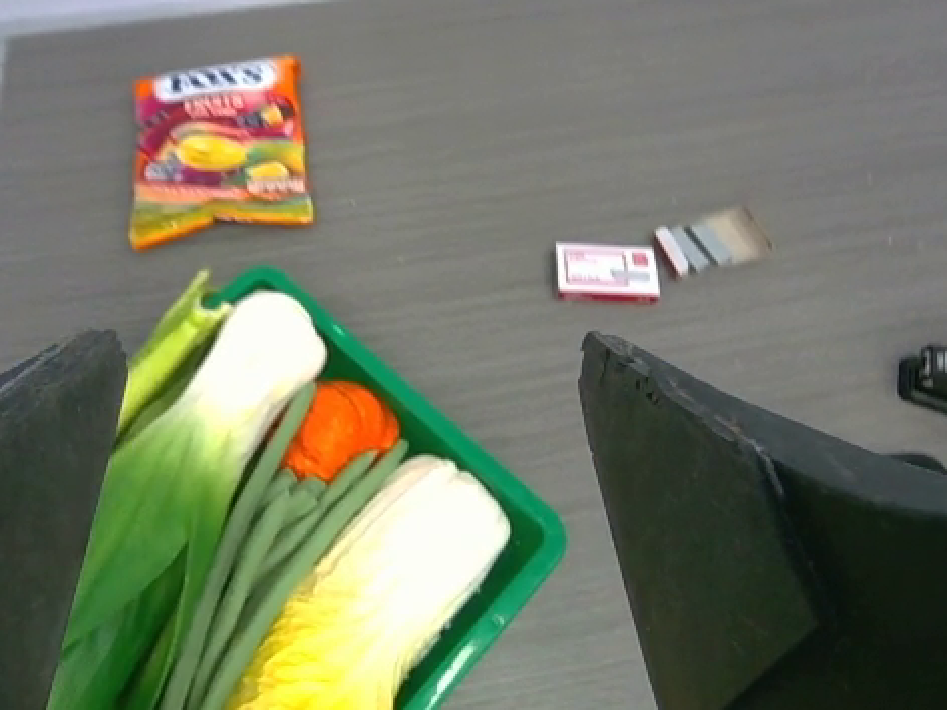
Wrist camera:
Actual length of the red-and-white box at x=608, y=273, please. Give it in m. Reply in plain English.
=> The overall length of the red-and-white box at x=608, y=273 works out to 0.069 m.
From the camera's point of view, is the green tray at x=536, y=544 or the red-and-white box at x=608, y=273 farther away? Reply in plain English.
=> Given the red-and-white box at x=608, y=273 and the green tray at x=536, y=544, the farther one from the lens is the red-and-white box.
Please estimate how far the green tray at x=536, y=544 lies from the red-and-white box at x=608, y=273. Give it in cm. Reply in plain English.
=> Taking depth into account, the green tray at x=536, y=544 and the red-and-white box at x=608, y=273 are 20.9 cm apart.
